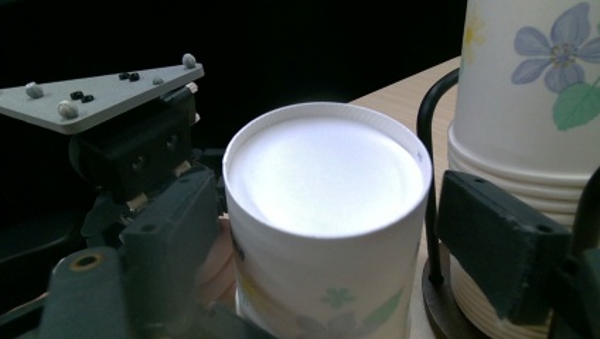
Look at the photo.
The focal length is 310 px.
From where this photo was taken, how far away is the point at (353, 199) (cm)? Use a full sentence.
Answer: The point at (353, 199) lies at roughly 8.3 centimetres from the camera.
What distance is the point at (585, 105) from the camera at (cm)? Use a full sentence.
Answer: The camera is separated from the point at (585, 105) by 8.7 centimetres.
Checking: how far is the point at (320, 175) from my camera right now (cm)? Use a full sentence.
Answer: Looking through the camera, the point at (320, 175) is about 8.9 centimetres away.
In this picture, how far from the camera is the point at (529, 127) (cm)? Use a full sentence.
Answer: In camera coordinates, the point at (529, 127) has a depth of 9.6 centimetres.
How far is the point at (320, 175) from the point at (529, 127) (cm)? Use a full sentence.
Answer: Measured in 3D, the distance from the point at (320, 175) to the point at (529, 127) is 6.8 centimetres.
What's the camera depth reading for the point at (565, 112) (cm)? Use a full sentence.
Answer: The distance between the lens and the point at (565, 112) is 8.9 centimetres.
